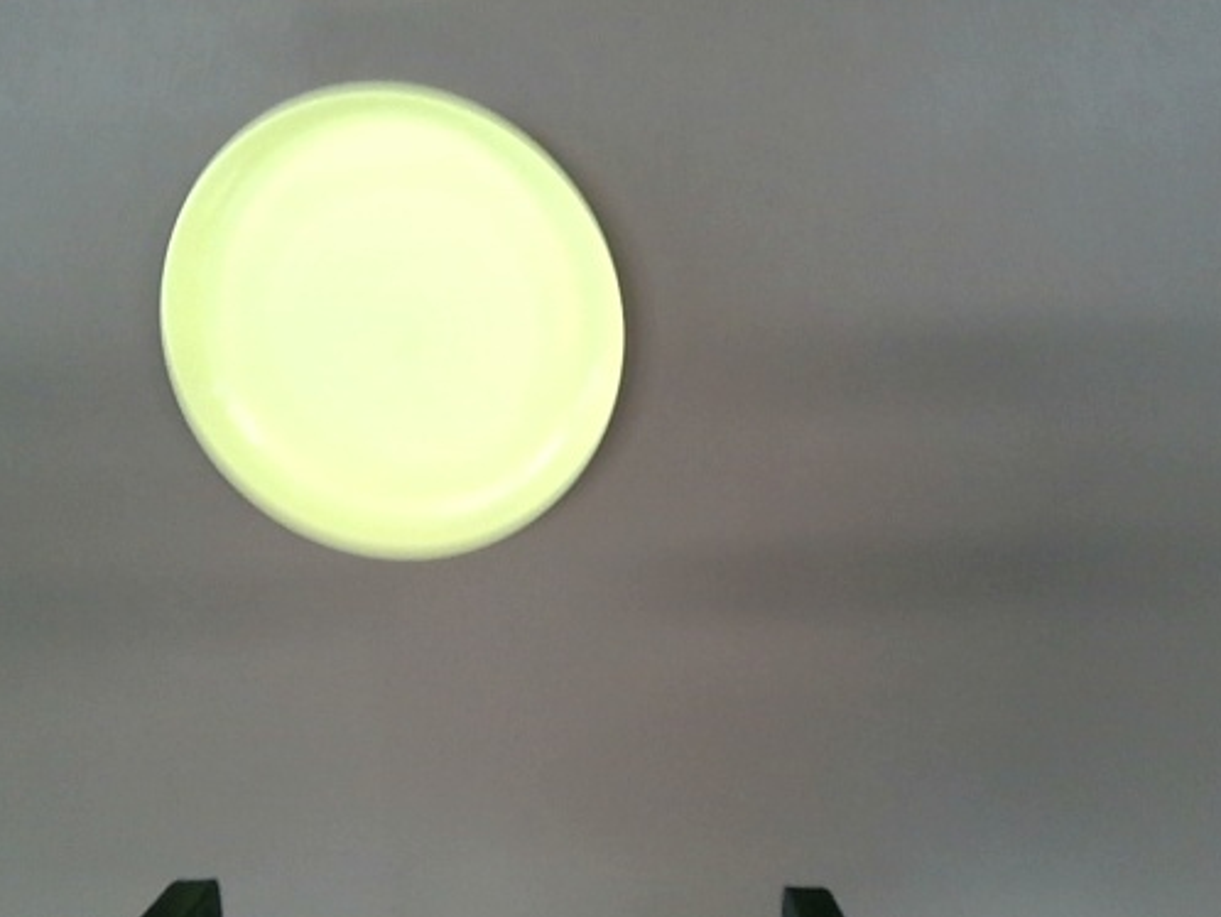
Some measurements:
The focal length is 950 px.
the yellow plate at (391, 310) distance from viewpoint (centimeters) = 38.8
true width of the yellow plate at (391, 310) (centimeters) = 18.5
